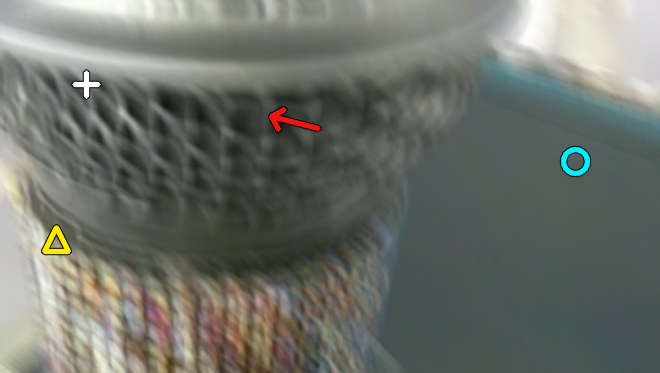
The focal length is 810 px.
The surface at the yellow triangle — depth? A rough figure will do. 3 inches
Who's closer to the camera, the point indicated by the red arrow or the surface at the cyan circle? The point indicated by the red arrow
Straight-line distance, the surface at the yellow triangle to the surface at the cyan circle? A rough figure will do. 15 inches
